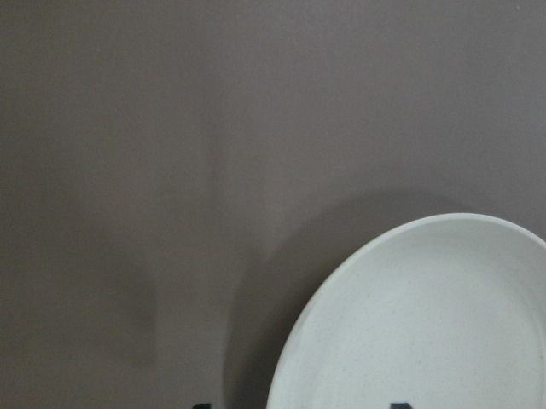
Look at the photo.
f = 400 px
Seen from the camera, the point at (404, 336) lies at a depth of 0.21 metres.
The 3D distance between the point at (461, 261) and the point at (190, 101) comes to 0.16 metres.
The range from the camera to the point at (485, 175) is 0.23 metres.
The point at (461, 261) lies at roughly 0.21 metres from the camera.
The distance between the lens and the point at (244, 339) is 0.19 metres.
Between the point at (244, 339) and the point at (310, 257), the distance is 0.05 metres.
